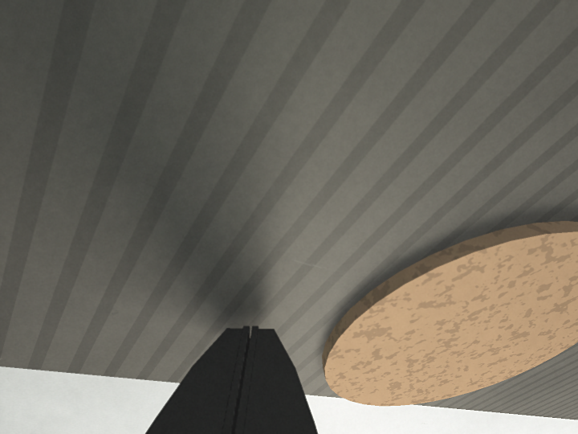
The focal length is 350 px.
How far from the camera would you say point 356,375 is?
0.404 feet

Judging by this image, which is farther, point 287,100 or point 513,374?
point 513,374

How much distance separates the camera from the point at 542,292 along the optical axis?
0.346ft

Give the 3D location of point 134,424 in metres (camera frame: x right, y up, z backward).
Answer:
(-0.059, -0.080, -0.136)

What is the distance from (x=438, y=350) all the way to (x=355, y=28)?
0.109m

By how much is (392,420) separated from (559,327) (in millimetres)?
101

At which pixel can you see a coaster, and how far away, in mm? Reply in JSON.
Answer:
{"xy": [460, 319], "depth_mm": 108}

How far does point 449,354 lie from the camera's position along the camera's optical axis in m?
0.125

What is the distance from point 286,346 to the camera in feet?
0.360

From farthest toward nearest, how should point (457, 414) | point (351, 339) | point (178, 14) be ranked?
point (457, 414), point (351, 339), point (178, 14)

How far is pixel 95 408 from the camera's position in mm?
121

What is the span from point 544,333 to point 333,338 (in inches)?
3.17

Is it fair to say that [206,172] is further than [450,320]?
No

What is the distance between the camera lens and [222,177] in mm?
64

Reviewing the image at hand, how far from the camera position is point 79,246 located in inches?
2.73

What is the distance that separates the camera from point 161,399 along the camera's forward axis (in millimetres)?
125

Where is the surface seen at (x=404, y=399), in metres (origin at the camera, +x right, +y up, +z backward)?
(0.048, -0.076, -0.148)

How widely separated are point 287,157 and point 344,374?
0.088 meters
